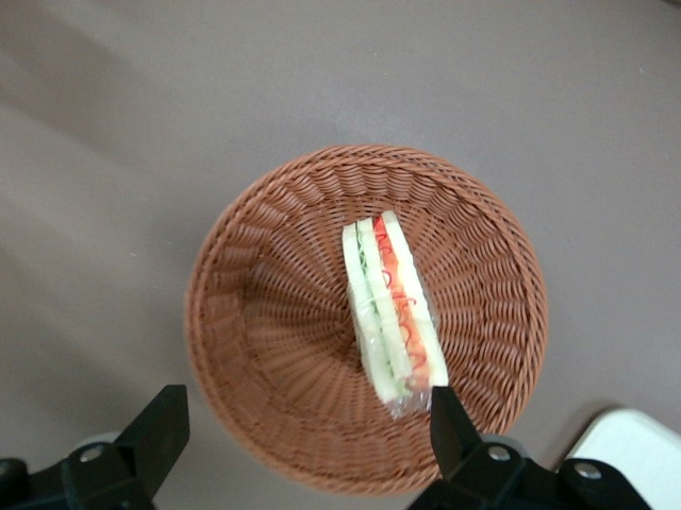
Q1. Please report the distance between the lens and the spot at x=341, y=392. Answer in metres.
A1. I'd say 0.378m.

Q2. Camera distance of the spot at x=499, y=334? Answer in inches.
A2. Its depth is about 14.0in.

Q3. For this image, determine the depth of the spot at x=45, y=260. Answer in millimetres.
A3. About 383mm from the camera.

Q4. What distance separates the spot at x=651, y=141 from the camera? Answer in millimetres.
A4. Roughly 366mm from the viewpoint.

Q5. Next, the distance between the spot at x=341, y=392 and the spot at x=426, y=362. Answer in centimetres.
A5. Roughly 14.0cm.

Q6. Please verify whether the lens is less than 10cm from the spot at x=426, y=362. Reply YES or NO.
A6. NO

